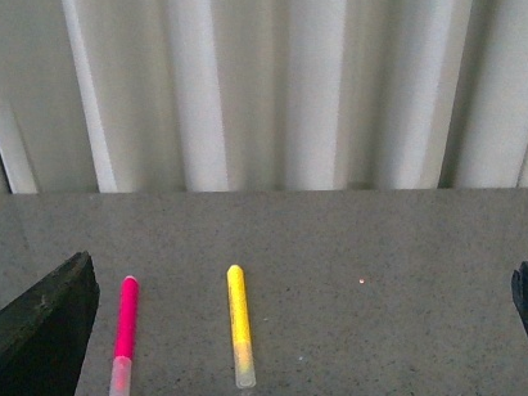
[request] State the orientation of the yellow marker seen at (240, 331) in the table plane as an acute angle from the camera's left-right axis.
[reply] About 83 degrees
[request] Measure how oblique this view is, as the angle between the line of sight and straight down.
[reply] About 57 degrees
